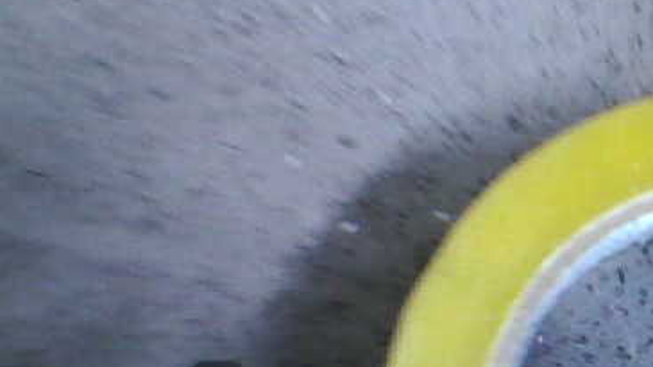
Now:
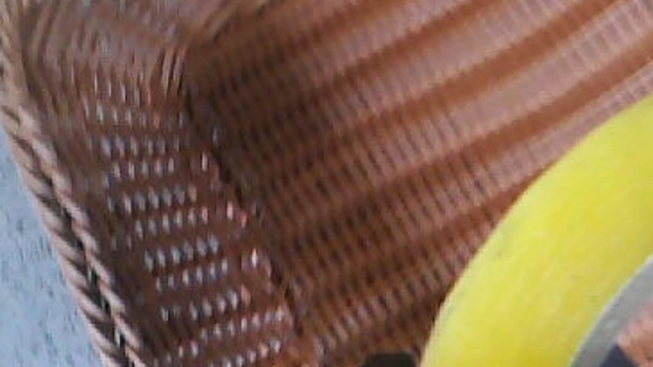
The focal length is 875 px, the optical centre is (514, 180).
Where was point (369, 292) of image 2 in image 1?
out of view
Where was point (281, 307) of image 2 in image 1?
out of view
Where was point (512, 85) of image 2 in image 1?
out of view
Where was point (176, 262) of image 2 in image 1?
out of view
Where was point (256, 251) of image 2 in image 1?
out of view
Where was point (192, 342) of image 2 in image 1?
out of view
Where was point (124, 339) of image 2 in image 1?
out of view
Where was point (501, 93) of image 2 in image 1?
out of view
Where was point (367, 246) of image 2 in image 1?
out of view
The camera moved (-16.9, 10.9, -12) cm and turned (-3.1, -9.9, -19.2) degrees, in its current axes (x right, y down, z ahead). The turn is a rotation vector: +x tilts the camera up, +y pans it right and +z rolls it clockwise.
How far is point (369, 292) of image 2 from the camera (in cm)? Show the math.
In image 1: out of view, so can't triangulate
Estimated depth: about 31.5 cm
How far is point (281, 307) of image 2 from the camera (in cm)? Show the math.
In image 1: out of view, so can't triangulate
Estimated depth: about 31.9 cm
